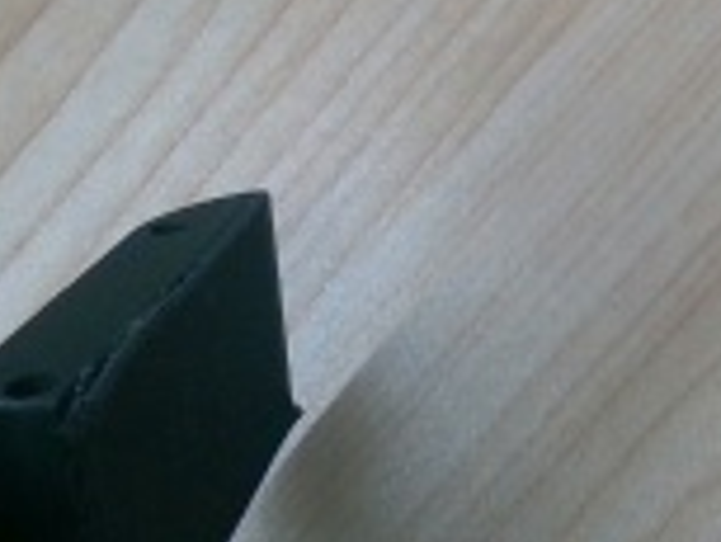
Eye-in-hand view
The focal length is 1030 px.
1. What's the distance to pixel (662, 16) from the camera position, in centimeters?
12.5 centimeters
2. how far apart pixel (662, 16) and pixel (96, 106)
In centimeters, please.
7.2 centimeters
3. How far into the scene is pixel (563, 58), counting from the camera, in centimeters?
12.5 centimeters
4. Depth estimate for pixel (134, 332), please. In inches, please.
3.0 inches
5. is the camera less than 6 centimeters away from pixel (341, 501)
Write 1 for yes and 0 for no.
0
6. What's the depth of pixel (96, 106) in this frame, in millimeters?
136 millimeters
